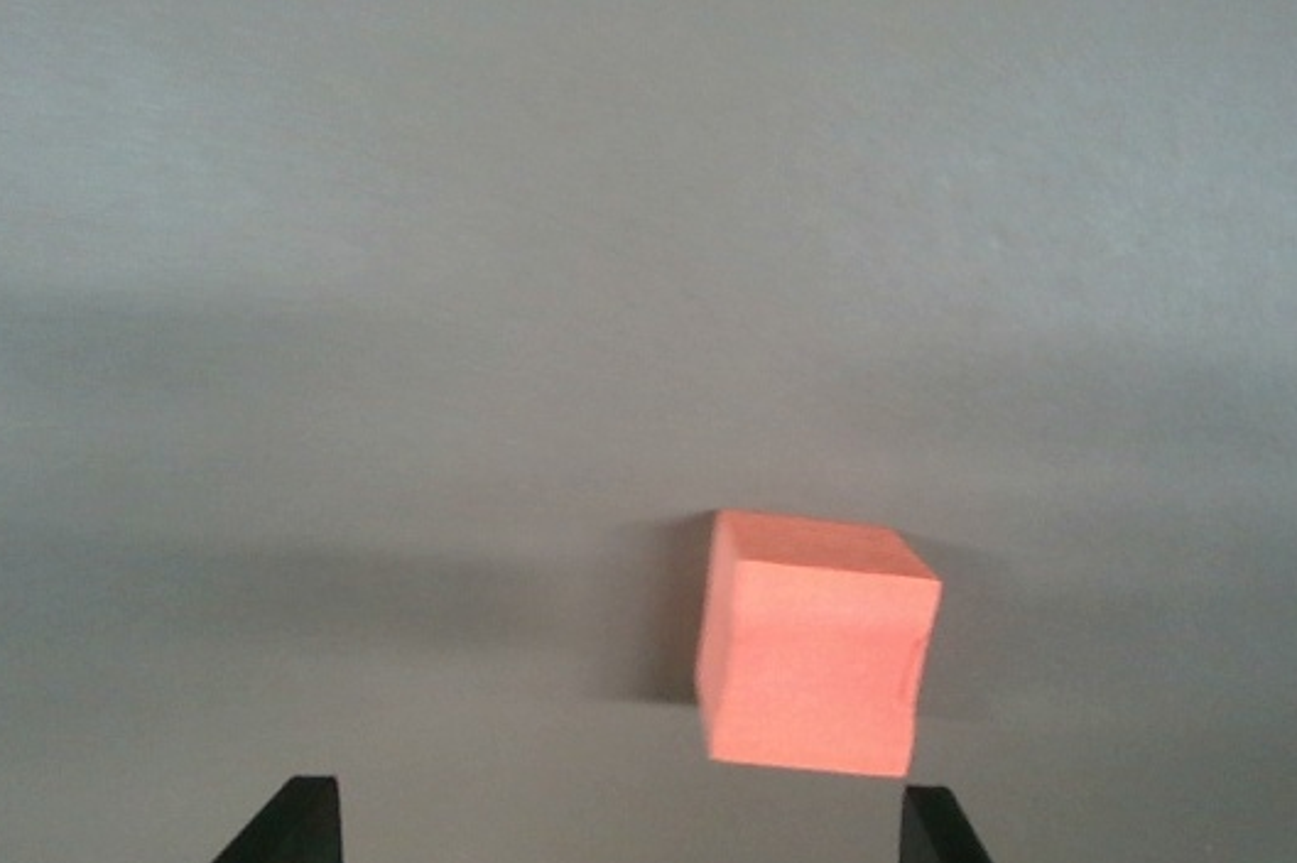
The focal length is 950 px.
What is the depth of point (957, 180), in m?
0.299
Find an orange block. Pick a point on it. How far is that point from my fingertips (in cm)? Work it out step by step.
Where the fingertips would meet: at (622, 838), depth ≈ 16.4 cm
Orange block: at (817, 621), depth ≈ 26.7 cm
Forward = object depth - fingertip depth = 26.7 - 16.4 = 10.3 cm
Right of the fingertips ≈ 4.8 cm
Down from the fingertips ≈ -2.2 cm
Distance = √(forward² + right² + down²) = √(10.3² + 4.8² + (-2.2)²) = 11.6 cm
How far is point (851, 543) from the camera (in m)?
0.298
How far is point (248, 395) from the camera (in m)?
0.306
